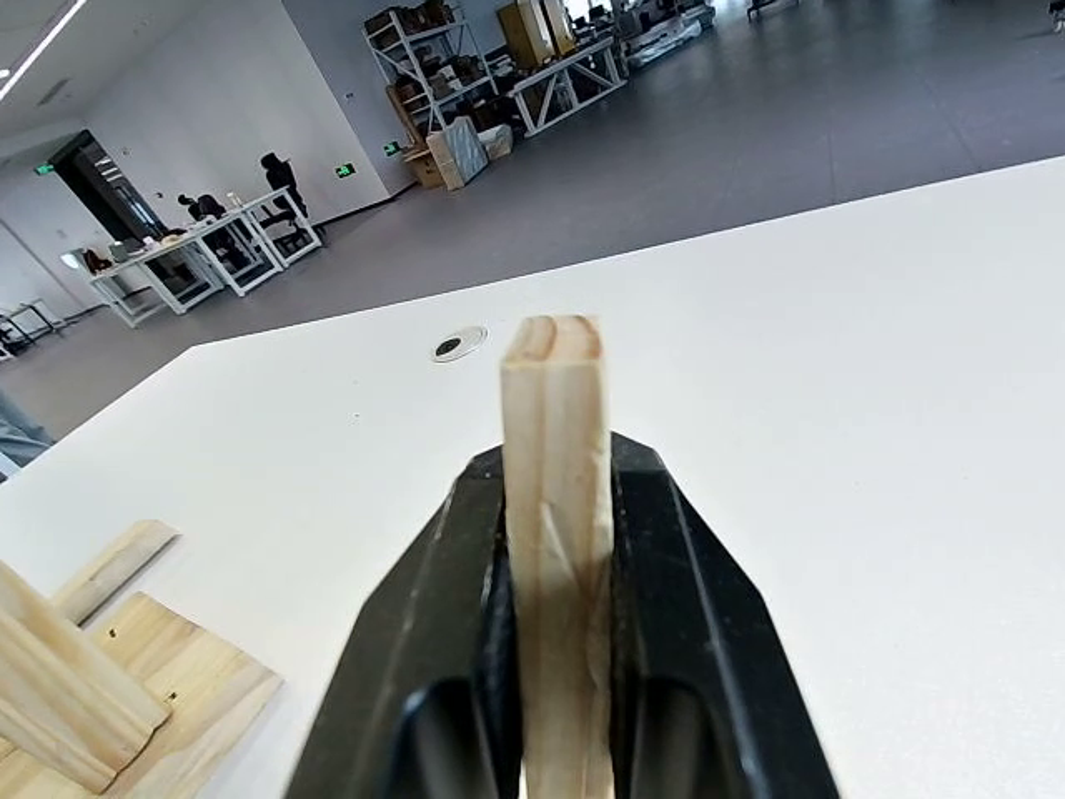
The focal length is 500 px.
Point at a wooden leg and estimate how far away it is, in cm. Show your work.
Position in the image: (556, 433)
Edge pixels: (511, 560), (609, 556)
Size in the image = √((609 - 511)² + (560 - 556)²) = 98 px
Real size ≈ 1.2 cm
Distance from the camera = focal length · real size / size in the image = 500 · 1.2 / 98 = 6.1 cm
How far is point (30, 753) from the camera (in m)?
0.214
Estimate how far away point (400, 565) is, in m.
0.064
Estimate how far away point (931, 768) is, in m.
0.155
